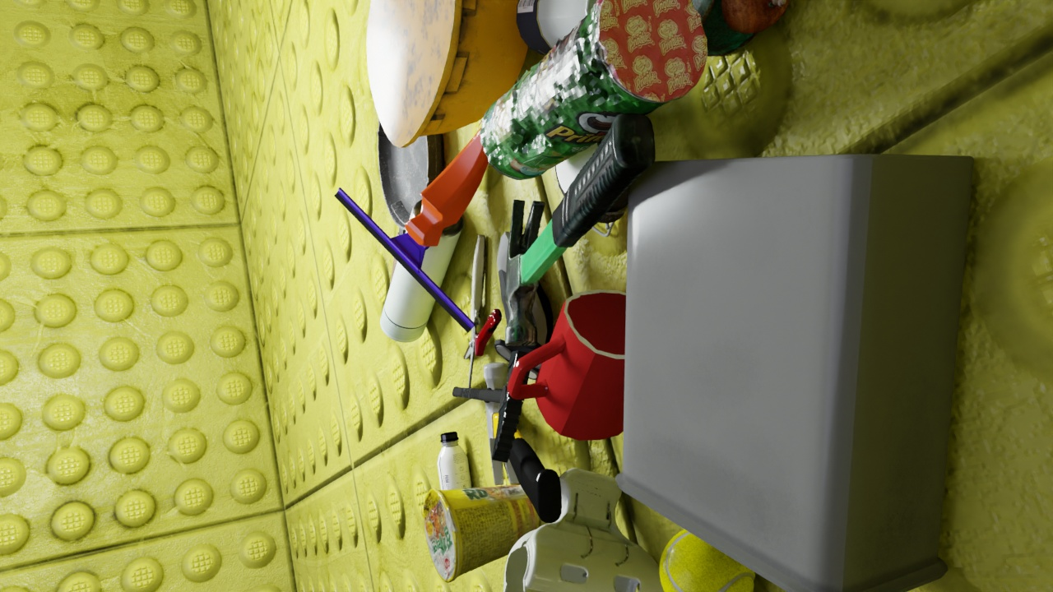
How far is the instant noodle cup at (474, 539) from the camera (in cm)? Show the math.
Opposite edges: (424, 523), (540, 523)
Physical size parallel to the image plane ~ 12.8 cm
Apparent size = 540 - 424 = 116 px
Focal length ~ 750 px
Distance = focal length * physical size / apparent size = 750 * 12.8 / 116 = 82.8 cm
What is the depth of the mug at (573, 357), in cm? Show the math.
Opposite edges: (582, 293), (581, 440)
Physical size parallel to the image plane ~ 11.8 cm
Apparent size = sqrt((582 - 581)**2 + (440 - 293)**2) = 147 px
Distance = focal length * physical size / apparent size = 750 * 11.8 / 147 = 60.2 cm
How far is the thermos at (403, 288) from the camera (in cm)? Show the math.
Opposite edges: (449, 227), (408, 342)
Physical size parallel to the image plane ~ 16.2 cm
Apparent size = sqrt((449 - 408)**2 + (342 - 227)**2) = 122 px
Distance = focal length * physical size / apparent size = 750 * 16.2 / 122 = 99.6 cm
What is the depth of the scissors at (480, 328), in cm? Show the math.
Opposite edges: (483, 235), (472, 386)
Physical size parallel to the image plane ~ 17.8 cm
Apparent size = sqrt((483 - 472)**2 + (386 - 235)**2) = 151 px
Distance = focal length * physical size / apparent size = 750 * 17.8 / 151 = 88.4 cm
